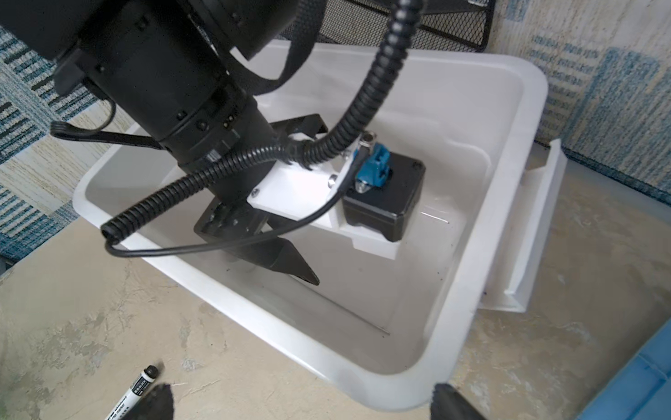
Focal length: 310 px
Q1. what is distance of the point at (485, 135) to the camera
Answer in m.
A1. Maybe 0.268 m.

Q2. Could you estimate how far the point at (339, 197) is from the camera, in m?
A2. Somewhere near 0.153 m.

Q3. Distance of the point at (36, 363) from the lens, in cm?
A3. That's 35.7 cm.

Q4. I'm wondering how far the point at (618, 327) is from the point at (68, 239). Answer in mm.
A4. Roughly 721 mm in a straight line.

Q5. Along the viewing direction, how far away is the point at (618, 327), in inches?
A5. Somewhere near 11.3 in.

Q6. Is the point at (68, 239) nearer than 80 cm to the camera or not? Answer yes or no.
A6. Yes.

